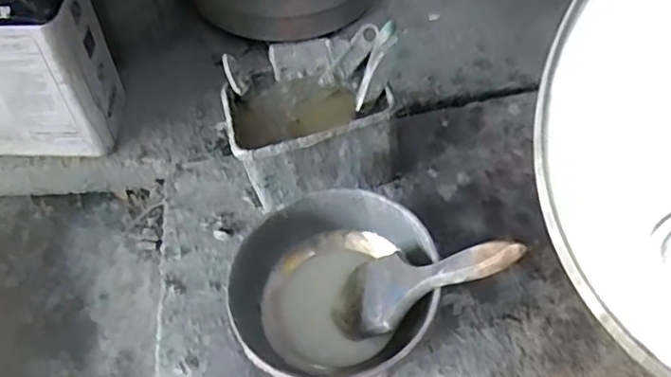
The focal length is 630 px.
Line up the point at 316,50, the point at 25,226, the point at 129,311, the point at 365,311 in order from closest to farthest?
the point at 365,311
the point at 316,50
the point at 129,311
the point at 25,226

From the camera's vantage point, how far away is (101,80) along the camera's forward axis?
0.67 metres

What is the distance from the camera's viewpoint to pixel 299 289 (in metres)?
0.56

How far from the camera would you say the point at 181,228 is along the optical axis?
647 millimetres

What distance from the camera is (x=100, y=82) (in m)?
0.66

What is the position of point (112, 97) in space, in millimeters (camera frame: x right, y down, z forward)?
(-246, -101, 699)

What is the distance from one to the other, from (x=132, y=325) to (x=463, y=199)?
1.201ft

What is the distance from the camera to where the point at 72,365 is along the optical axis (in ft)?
2.10

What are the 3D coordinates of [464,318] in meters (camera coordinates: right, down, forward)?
(0.113, 0.114, 0.554)

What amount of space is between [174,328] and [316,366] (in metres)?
0.15

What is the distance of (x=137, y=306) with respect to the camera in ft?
2.21

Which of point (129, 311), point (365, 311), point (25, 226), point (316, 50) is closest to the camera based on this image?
point (365, 311)

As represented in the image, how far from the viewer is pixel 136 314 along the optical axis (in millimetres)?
669

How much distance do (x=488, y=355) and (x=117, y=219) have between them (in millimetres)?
451

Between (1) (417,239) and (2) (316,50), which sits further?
(2) (316,50)

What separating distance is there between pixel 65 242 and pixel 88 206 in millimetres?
53

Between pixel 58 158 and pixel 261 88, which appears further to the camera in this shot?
pixel 58 158

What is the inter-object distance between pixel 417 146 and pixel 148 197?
0.32m

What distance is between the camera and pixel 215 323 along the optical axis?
58.3 centimetres

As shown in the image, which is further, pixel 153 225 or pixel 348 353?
pixel 153 225

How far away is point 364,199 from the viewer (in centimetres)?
55.8

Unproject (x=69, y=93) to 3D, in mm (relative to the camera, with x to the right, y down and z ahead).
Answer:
(-261, -93, 621)

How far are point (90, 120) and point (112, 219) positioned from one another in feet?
0.45
